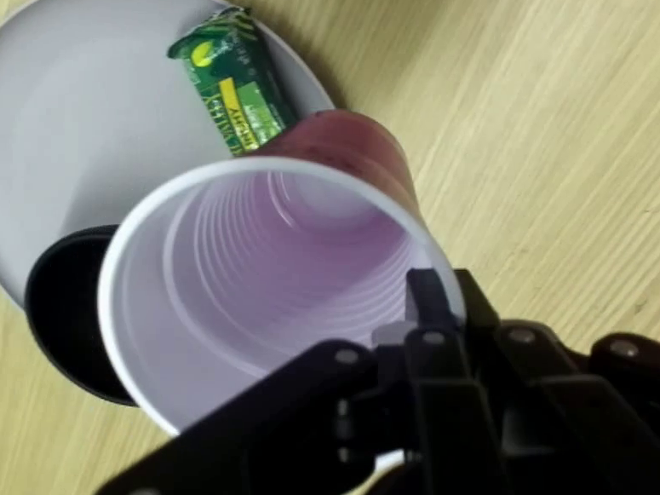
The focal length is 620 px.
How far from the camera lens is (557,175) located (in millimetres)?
361

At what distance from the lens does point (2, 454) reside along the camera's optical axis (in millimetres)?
520

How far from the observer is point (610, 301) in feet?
1.275

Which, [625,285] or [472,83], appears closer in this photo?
[472,83]

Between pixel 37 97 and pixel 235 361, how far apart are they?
0.269 metres

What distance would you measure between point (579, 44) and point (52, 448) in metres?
0.485

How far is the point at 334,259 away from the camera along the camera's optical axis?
0.245m

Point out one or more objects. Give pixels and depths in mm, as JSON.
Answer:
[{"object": "cup", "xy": [297, 259], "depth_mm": 238}, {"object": "bar", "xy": [234, 89], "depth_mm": 334}]

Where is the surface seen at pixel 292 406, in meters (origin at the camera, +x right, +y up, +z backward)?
(-0.006, -0.027, -0.105)

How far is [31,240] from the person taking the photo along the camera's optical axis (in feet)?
1.396

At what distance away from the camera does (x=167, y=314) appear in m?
0.187

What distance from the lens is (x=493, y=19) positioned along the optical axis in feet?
1.089

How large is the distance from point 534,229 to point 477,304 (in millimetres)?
248

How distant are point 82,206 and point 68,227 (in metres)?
0.020

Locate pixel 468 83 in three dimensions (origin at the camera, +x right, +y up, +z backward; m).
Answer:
(0.078, 0.092, -0.347)

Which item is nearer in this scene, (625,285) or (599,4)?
(599,4)

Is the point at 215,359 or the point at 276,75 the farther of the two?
the point at 276,75

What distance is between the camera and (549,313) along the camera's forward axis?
398 millimetres
